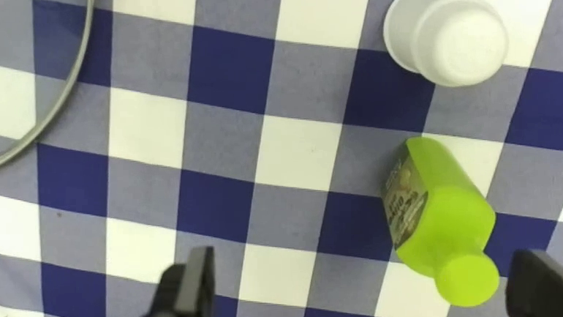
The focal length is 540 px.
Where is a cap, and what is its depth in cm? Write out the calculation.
Pixel: (468, 279)
Opposite edges: (465, 252), (467, 307)
Size in the image = sqrt((467 - 465)^2 + (307 - 252)^2) = 55 px
Actual size ≈ 2.1 cm
Depth = focal length * actual size / size in the image = 540 * 2.1 / 55 = 20.6 cm
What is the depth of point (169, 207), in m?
0.332
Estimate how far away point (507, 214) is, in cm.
31.3
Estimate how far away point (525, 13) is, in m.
0.270
